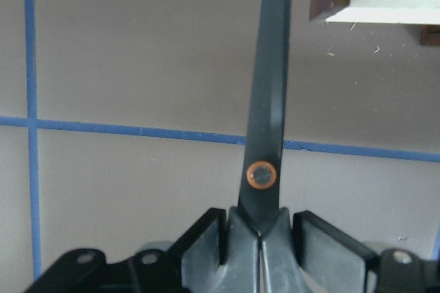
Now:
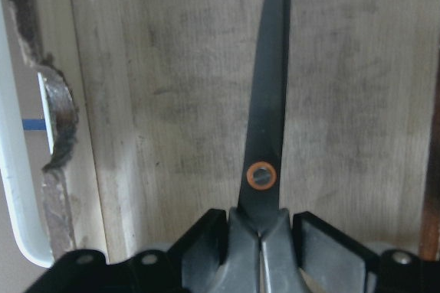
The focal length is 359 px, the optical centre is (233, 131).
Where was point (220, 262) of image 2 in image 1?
moved
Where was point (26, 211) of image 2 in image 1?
out of view
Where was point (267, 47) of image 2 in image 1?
moved
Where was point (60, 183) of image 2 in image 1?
out of view
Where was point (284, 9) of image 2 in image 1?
moved
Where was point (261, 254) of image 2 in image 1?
moved
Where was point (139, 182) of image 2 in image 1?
out of view
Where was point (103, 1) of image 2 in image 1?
out of view
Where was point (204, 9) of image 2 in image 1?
out of view
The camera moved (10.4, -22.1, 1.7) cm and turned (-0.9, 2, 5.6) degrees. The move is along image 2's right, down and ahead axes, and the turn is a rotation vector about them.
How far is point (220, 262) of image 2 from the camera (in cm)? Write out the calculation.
Match in image 1: it moved, so can't triangulate
Depth by eye ≈ 13.9 cm
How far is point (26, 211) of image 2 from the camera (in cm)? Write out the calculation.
Match in image 1: out of view, so can't triangulate
Depth by eye ≈ 17.7 cm
